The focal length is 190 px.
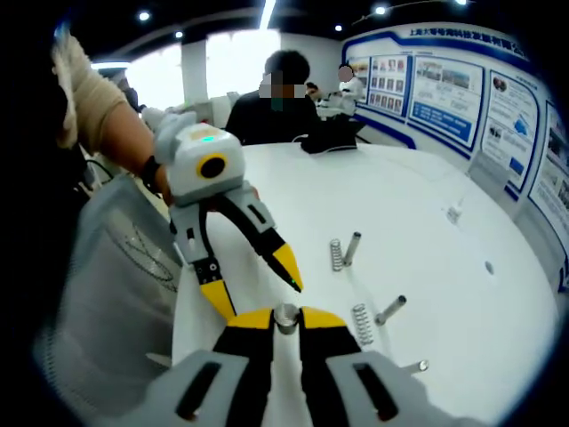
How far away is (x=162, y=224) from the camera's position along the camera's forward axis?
244 millimetres

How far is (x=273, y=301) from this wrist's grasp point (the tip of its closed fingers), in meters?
0.10

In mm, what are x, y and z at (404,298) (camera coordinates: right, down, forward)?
(121, 81, 152)

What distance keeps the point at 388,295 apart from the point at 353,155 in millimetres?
527

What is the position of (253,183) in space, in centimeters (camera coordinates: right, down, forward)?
(-8.0, -8.6, 43.2)

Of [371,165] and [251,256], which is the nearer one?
[251,256]

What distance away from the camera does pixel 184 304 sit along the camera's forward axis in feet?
0.66

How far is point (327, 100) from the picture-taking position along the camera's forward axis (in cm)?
207.7

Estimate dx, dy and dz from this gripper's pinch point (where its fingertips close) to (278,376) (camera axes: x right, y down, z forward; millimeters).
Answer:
(-13, 100, 17)

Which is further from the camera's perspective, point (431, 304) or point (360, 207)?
point (360, 207)

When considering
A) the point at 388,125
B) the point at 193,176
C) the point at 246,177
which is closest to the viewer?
the point at 193,176

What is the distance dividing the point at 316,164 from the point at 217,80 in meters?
4.40

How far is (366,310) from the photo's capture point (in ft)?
0.66

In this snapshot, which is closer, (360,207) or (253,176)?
(360,207)

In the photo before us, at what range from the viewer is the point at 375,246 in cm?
28.4

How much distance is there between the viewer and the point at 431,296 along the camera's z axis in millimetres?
202

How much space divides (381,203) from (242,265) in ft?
1.05

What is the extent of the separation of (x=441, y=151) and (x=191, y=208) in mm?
2648

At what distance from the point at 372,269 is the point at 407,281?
6.1 cm

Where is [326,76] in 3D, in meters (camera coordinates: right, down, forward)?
(0.957, -3.503, 3.484)

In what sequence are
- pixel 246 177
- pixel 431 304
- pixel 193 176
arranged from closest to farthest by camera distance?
pixel 193 176
pixel 431 304
pixel 246 177

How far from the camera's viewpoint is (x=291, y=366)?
0.15 meters

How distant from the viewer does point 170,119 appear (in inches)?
4.98

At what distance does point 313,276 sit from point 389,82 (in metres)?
3.46

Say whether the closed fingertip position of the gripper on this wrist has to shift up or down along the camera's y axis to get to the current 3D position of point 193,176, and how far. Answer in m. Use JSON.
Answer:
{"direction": "up", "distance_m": 0.098}

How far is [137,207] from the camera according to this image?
204mm

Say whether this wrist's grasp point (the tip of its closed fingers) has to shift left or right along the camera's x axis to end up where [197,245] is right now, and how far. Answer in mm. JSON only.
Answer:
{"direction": "left", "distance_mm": 84}
